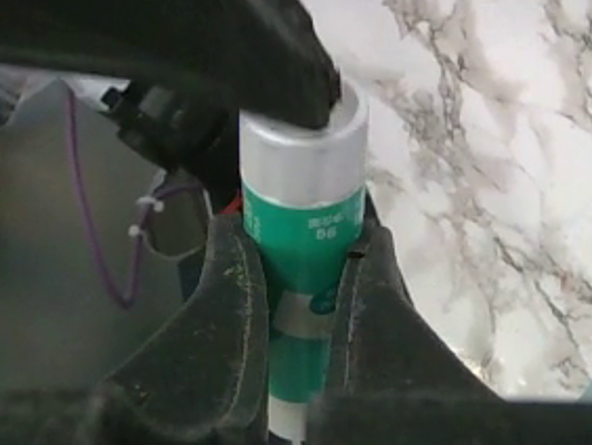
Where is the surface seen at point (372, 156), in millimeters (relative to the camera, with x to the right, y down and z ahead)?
(56, -48, 597)

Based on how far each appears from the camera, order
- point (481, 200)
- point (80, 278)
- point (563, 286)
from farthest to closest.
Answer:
1. point (80, 278)
2. point (481, 200)
3. point (563, 286)

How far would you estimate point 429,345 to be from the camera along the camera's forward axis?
0.09 m

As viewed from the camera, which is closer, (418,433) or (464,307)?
(418,433)

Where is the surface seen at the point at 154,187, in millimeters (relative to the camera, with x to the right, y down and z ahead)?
(-119, -30, 707)

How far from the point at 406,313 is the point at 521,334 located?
0.40m

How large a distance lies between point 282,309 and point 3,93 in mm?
846

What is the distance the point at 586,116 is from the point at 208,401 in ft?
1.59

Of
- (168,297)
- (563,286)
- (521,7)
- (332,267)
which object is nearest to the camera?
(332,267)

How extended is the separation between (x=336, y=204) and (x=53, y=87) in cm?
79.5

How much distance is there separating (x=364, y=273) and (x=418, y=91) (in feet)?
1.63

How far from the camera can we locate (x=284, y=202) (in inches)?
4.68

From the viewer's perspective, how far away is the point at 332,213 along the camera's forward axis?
0.12 metres

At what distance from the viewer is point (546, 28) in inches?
21.94

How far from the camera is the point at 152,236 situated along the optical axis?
0.69m

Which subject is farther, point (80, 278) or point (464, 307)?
point (80, 278)

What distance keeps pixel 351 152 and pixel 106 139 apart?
2.245ft

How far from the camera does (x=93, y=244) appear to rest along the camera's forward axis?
0.71 m

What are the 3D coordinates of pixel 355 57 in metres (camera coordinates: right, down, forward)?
(0.048, -0.131, 0.647)

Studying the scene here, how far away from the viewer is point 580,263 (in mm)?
478

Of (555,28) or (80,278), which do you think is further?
(80,278)

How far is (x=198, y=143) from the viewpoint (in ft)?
1.89

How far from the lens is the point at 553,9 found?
56.1 centimetres
